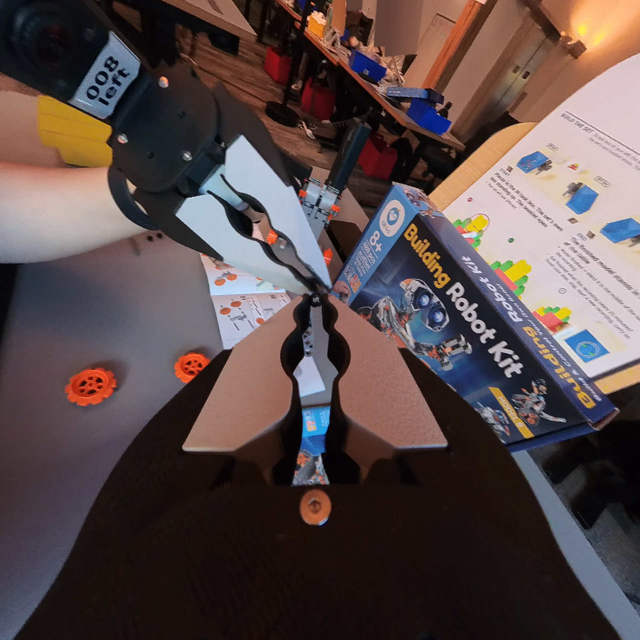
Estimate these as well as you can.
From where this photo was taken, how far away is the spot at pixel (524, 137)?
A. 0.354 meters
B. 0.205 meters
A.
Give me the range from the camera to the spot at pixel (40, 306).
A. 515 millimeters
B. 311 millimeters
B.
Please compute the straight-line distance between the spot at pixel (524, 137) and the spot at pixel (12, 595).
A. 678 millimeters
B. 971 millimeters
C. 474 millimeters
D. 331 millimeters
A.
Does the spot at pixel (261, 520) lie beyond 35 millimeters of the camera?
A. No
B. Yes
B.
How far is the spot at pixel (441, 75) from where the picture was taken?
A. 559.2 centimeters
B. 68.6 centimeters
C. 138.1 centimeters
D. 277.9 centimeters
D.
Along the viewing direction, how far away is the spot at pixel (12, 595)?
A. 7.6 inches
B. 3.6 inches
A.
